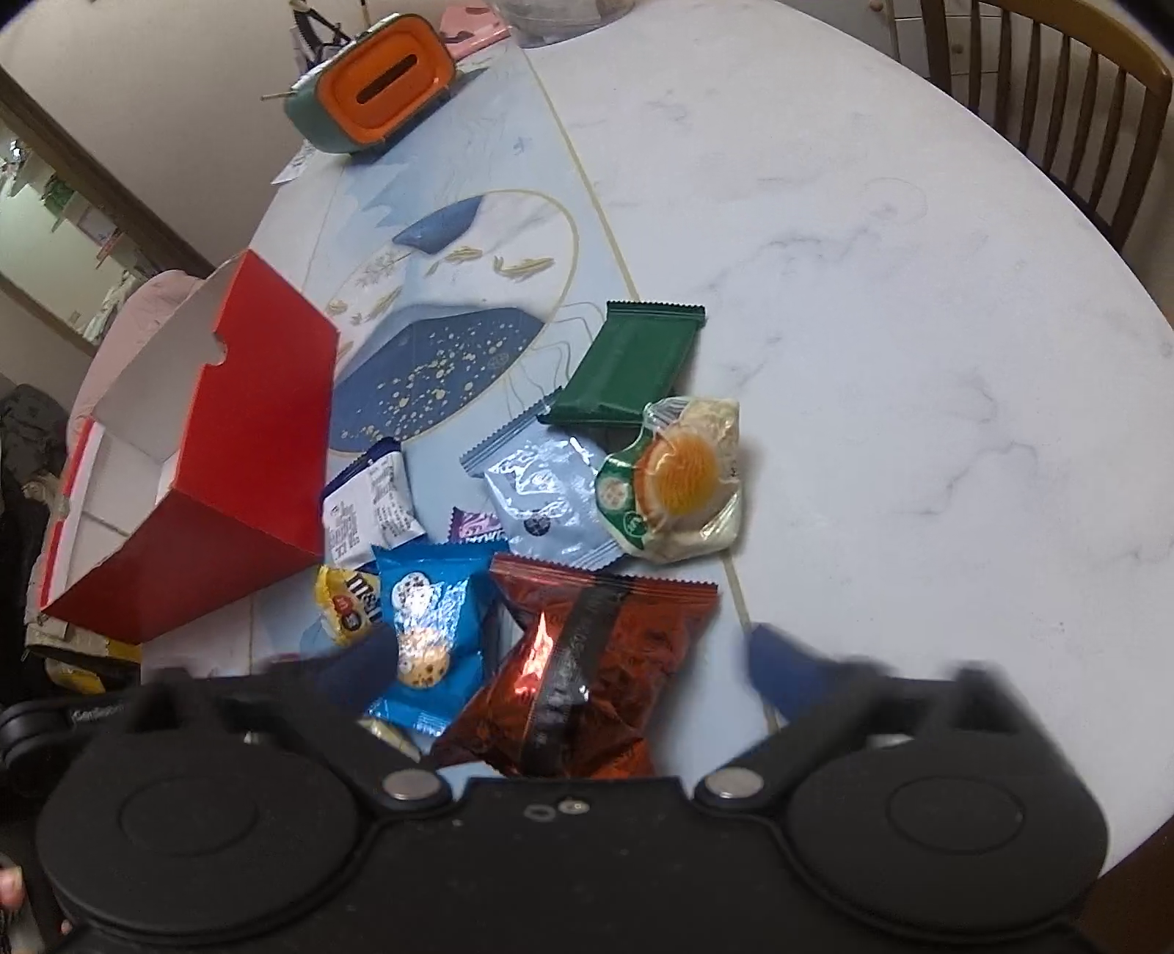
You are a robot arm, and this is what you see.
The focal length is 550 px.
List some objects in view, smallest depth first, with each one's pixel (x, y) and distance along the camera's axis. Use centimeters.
- brown snack packet: [577, 696], 14.4 cm
- blue cookie packet: [437, 599], 21.7 cm
- red cardboard box: [194, 484], 21.7 cm
- yellow candy packet: [348, 600], 22.8 cm
- blue cookie packet: [539, 478], 23.2 cm
- green snack packet: [636, 357], 24.2 cm
- purple candy packet: [465, 527], 24.6 cm
- white snack packet: [368, 504], 27.1 cm
- orange and green container: [399, 69], 48.7 cm

